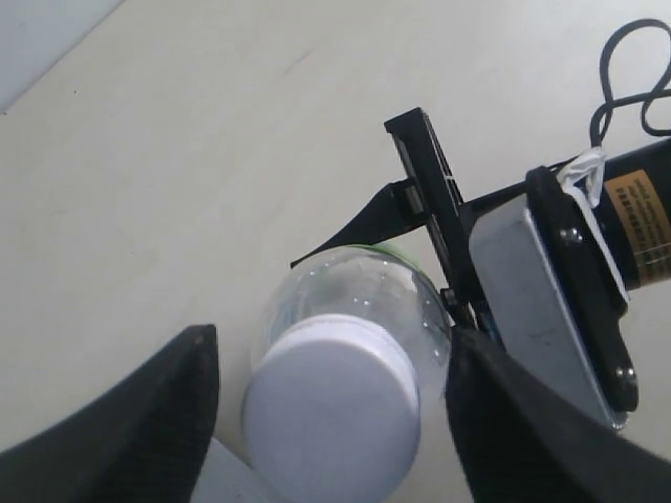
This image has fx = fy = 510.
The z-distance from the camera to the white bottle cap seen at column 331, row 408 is 10 cm.
